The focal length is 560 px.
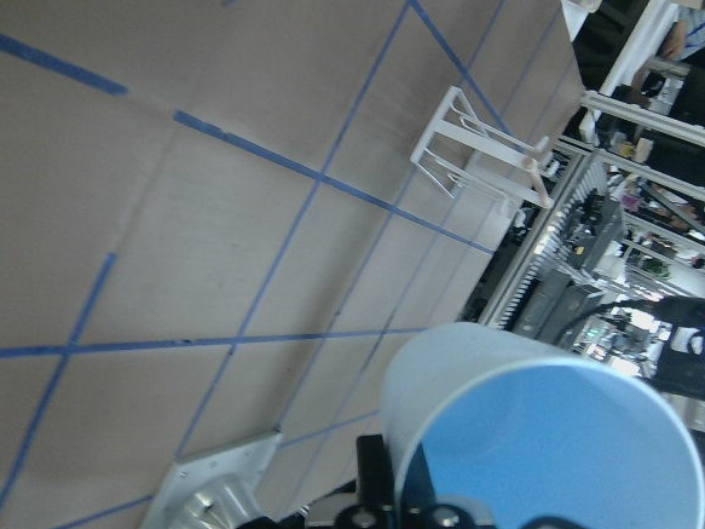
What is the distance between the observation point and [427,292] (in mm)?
1258

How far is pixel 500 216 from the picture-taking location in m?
1.422

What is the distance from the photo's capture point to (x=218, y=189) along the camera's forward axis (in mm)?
572

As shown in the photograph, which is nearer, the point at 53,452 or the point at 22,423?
the point at 22,423

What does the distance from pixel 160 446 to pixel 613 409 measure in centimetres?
66.1

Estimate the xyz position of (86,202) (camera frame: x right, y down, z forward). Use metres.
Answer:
(-0.218, -0.051, 0.456)

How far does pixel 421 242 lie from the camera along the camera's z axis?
108.8 cm

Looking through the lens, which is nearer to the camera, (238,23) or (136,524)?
(238,23)

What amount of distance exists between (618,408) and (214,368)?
2.043 ft

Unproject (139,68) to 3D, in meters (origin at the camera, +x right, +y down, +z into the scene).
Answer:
(-0.167, -0.153, 0.437)

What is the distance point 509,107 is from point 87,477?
954 mm

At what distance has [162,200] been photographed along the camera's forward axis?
52.0cm

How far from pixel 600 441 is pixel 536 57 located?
3.489ft

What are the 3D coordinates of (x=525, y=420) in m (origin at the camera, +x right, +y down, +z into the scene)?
(0.065, 0.058, 0.210)

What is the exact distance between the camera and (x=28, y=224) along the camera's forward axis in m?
0.425

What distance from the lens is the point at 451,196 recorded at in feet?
3.534

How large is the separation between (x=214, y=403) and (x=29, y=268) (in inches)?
14.88

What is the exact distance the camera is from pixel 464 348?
163mm

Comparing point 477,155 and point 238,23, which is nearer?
point 238,23

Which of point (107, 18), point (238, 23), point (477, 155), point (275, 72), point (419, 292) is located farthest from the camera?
point (419, 292)

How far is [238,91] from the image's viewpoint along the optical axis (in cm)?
53.1

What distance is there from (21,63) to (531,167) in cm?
63.1

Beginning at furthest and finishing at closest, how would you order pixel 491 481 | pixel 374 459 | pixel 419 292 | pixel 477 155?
pixel 419 292, pixel 477 155, pixel 491 481, pixel 374 459
